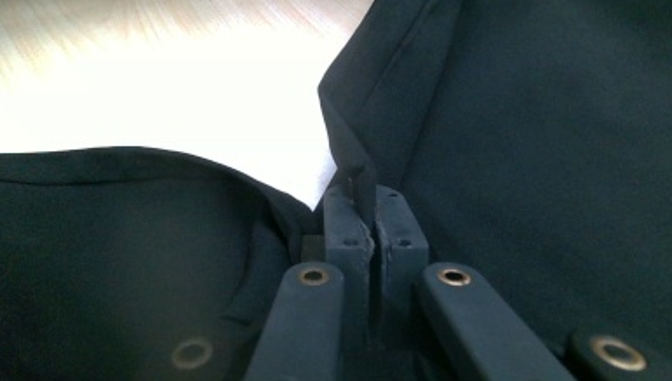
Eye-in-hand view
the depth at the spot at <430, 2> (cm)? Tell me briefly.
It's 16.5 cm away.
Say the depth of the spot at <187, 66>. Give it in cm. Tell me briefly.
15.6 cm.
What distance separates the spot at <362, 268> from the camera (cm)? Tell me briefly.
Maybe 7.8 cm.
Find the depth of the spot at <561, 188>. Give it in cm. Tell me briefly.
The camera is 12.8 cm from the spot at <561, 188>.
Less than 20 cm between the lens and the spot at <479, 216>?
Yes
For this image, is the spot at <2, 65> less than 40 cm away from the camera?
Yes
camera to the spot at <223, 218> distance pls
Give it in cm. Tell me briefly.
The spot at <223, 218> sits about 11.1 cm away.
